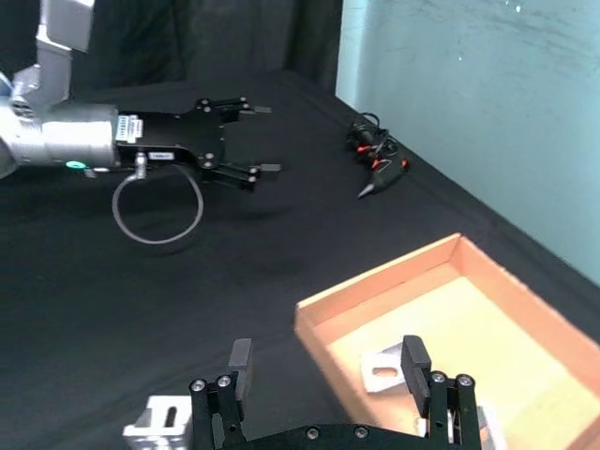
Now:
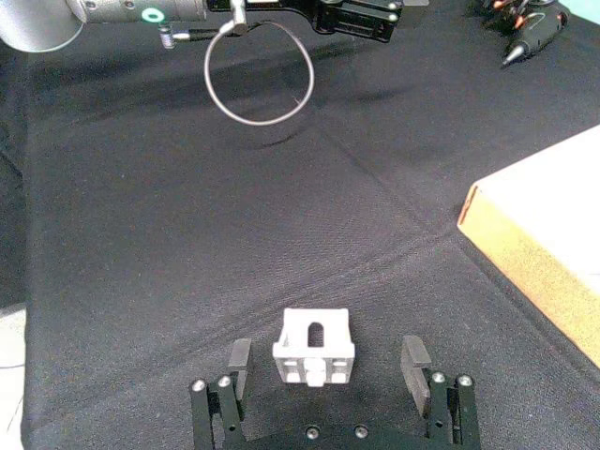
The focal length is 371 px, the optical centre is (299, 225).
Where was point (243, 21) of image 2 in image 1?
[143, 176]
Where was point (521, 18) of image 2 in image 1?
[376, 161]
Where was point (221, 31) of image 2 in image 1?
[127, 179]
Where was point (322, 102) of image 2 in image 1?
[216, 219]
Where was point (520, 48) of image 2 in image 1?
[371, 185]
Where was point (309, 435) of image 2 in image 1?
on the gripper
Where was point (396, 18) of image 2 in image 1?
[254, 179]
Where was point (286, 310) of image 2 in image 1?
[150, 398]
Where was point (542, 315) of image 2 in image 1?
[338, 400]
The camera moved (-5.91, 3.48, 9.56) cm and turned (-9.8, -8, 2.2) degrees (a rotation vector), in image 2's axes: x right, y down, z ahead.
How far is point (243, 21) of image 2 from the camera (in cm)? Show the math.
Same point in image 1: (143, 176)
Lens distortion: small
Without the rotation = (143, 176) rotated by (9.8, 8, -2.2) degrees = (194, 118)
Shift in y = 118 - 21 = 97 px
Pixels from centre = 118 - 225 = -107 px
Depth = (focal length * move down - pixels from centre * move ahead) / shift = (371 * 3.48 - (-107) * 9.56) / 97 = (1291.08 - (-1022.92)) / 97 = 2314 / 97 = 23.9 cm
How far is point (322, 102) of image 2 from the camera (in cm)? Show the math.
Same point in image 1: (216, 219)
Lens distortion: small
Without the rotation = (216, 219) rotated by (9.8, 8, -2.2) degrees = (267, 158)
Shift in y = 158 - 102 = 56 px
Pixels from centre = 158 - 225 = -67 px
Depth = (focal length * move down - pixels from centre * move ahead) / shift = (371 * 3.48 - (-67) * 9.56) / 56 = (1291.08 - (-640.52)) / 56 = 1931.6 / 56 = 34.5 cm
